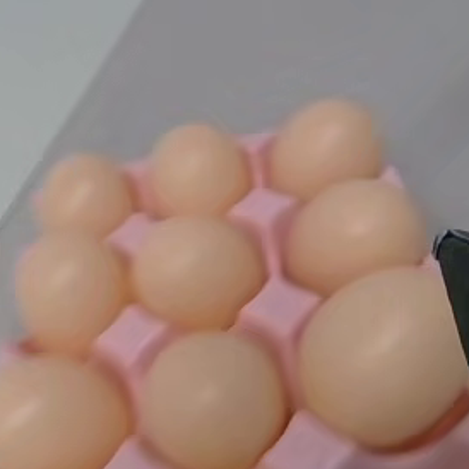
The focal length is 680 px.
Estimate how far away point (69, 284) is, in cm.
21.1
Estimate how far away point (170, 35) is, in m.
0.394
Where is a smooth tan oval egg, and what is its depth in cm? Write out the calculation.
Position in the image: (382, 356)
Endpoints: (357, 281), (402, 441)
Size in pixels = sqrt((402 - 357)^2 + (441 - 281)^2) = 166 px
True size ≈ 3.9 cm
Distance = focal length * true size / size in pixels = 680 * 3.9 / 166 = 16.0 cm
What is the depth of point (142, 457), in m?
0.167
